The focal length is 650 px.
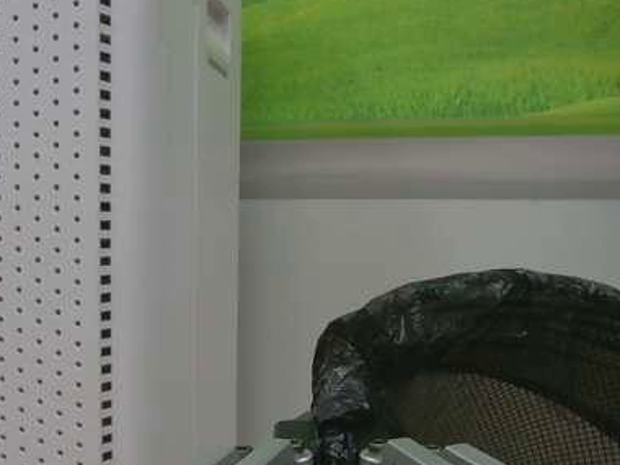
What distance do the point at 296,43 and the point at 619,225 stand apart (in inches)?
19.86

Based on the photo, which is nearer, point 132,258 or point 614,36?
point 132,258

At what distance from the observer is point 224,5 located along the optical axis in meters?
0.679

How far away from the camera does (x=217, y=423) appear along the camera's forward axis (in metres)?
0.677

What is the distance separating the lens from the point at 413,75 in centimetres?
90.1

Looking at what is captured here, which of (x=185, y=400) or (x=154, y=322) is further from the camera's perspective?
(x=185, y=400)

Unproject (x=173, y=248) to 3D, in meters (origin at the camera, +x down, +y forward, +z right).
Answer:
(0.014, 0.548, -0.117)

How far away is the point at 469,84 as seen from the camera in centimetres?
88.8

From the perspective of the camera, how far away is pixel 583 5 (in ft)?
2.824

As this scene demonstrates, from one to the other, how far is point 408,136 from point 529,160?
16.4 centimetres

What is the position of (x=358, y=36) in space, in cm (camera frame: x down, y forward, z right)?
(-27.0, 91.6, 6.6)

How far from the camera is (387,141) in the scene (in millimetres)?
908

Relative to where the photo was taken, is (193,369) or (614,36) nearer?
(193,369)

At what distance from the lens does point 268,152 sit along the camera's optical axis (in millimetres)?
939

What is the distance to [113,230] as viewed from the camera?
0.486 meters

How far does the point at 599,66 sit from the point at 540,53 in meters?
0.076

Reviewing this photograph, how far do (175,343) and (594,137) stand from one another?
24.37 inches

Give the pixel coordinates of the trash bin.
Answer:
(588,425)
